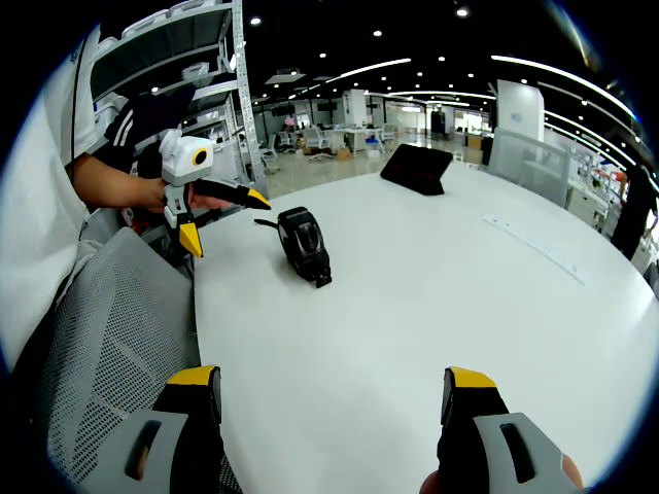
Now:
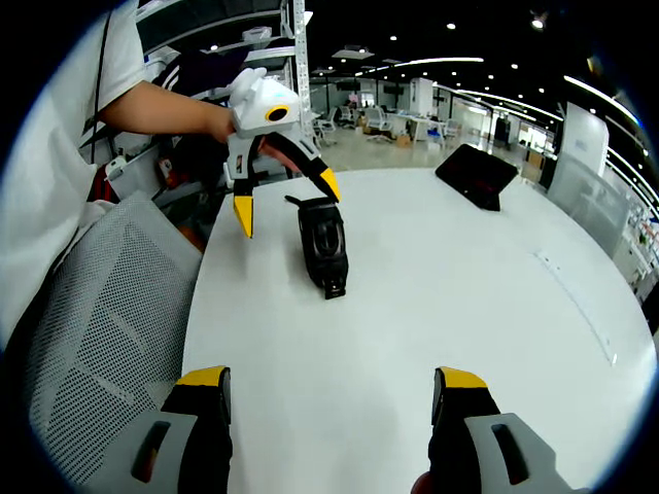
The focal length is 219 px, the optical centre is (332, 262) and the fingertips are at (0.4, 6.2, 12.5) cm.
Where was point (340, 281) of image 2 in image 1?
[325, 271]
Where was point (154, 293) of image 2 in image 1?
[159, 318]
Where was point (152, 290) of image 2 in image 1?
[155, 317]
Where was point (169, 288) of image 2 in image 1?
[170, 313]
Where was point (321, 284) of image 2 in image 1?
[311, 277]
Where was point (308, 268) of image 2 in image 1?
[295, 267]
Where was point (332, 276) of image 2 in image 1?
[317, 268]
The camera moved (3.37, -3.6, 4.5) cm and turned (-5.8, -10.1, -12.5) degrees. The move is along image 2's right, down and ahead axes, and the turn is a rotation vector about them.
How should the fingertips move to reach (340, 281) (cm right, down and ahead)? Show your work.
Same point in image 1: (325, 271)
Lens distortion: small
With the camera's turn undone = (325, 271) rotated by (5.8, 10.1, 12.5) degrees = (364, 251)
Shift in y = 251 - 281 = -30 px
Pixels from centre = 251 - 262 = -11 px
Depth = (focal length × move down - pixels from centre × move ahead) / shift = (219 × (-3.6) - (-11) × 4.5) / (-30) = (-788.4 - (-49.5)) / (-30) = -738.9 / (-30) = 24.6 cm
Right of the camera = (x - centre x) × depth / focal length = (340 - 332) × 24.6 / 219 = 0.9 cm
Down from the camera = (y - centre y) × depth / focal length = (281 - 262) × 24.6 / 219 = 2.1 cm
Offset = (right, down, depth) - fingertips = (0.9, 2.1, 24.6) - (0.4, 6.2, 12.5) = (0.5, -4.1, 12.1) cm
Between the fingers? no
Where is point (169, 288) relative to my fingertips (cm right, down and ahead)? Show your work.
Same point in image 1: (170, 313)
Lens distortion: large, but it mostly cancels out here
With the camera's turn undone = (170, 313) rotated by (5.8, 10.1, 12.5) degrees = (220, 258)
Shift in x = 220 - 169 = 51 px
Pixels from centre = 220 - 332 = -112 px
Depth = (focal length × move right - pixels from centre × move ahead) / shift = (219 × 3.37 - (-112) × 4.5) / 51 = (738.03 - (-504)) / 51 = 1242.03 / 51 = 24.4 cm
Right of the camera ≈ -23.0 cm
Down from the camera ≈ 3.7 cm
Offset = (right, down, depth) - fingertips = (-23.0, 3.7, 24.4) - (0.4, 6.2, 12.5) = (-23.4, -2.5, 11.9) cm
Between the fingers? no
